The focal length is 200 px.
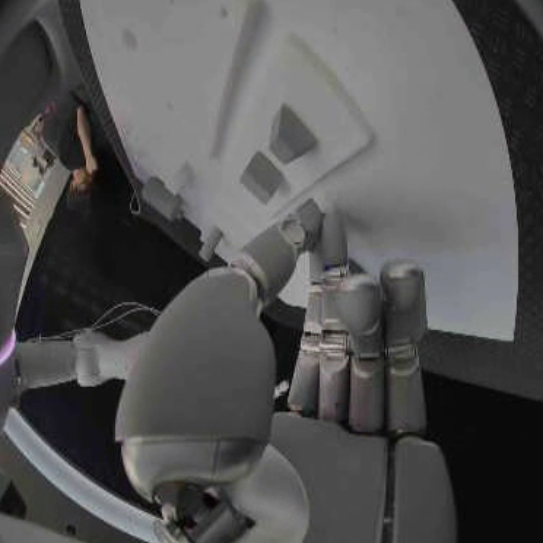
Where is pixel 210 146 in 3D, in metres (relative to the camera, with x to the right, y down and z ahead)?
(-0.046, -0.076, 0.138)

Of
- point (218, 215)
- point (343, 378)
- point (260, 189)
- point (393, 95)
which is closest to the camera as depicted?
point (393, 95)

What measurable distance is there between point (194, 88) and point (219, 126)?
2.7cm

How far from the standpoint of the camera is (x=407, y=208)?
0.300 ft

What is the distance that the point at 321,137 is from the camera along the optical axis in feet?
0.282

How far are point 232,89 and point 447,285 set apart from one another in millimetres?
169

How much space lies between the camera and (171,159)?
0.190 meters

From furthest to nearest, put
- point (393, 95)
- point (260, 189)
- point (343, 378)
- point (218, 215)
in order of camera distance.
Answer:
point (218, 215) > point (260, 189) > point (343, 378) > point (393, 95)

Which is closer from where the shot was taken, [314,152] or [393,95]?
[393,95]

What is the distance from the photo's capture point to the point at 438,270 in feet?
0.341

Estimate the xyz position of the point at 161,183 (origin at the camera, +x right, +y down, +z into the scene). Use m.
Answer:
(-0.156, -0.104, 0.252)

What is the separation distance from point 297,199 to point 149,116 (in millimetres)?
145

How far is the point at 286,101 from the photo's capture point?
8.0 cm

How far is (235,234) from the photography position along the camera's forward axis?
250 millimetres

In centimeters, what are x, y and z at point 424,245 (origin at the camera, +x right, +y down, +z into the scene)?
(9.3, -1.5, 10.0)

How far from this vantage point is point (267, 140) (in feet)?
0.347

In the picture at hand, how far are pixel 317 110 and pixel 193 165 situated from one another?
14.9 centimetres

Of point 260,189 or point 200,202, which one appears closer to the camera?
point 260,189

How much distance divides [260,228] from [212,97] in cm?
11.7

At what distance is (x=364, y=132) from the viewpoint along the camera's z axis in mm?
73

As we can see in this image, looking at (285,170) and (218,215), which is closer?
(285,170)

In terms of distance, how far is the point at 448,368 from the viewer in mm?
185

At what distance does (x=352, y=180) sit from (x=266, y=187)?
50mm
